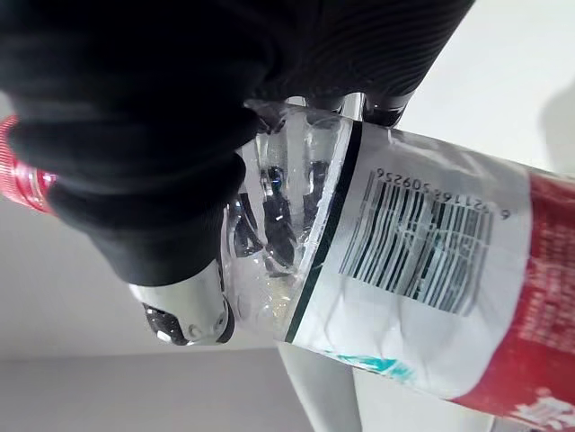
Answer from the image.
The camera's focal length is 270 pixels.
The distance of the spot at pixel column 542, row 193 from the label at column 422, row 242 is about 1.3 inches.
The z-distance from the camera to the spot at pixel column 556, row 374 is 2.5 inches.
Of the spot at pixel column 358, row 46 and the spot at pixel column 225, row 275, the more remote from the camera is the spot at pixel column 225, row 275.
The distance from the camera to the label at column 422, row 242 comes out to 2.9 inches.
The z-distance from the camera to the spot at pixel column 460, row 157 is 3.2 inches.
In camera coordinates, the spot at pixel column 223, row 284 has a depth of 3.1 inches.
The distance from the camera to the spot at pixel column 470, row 229 comes out to 2.8 inches.
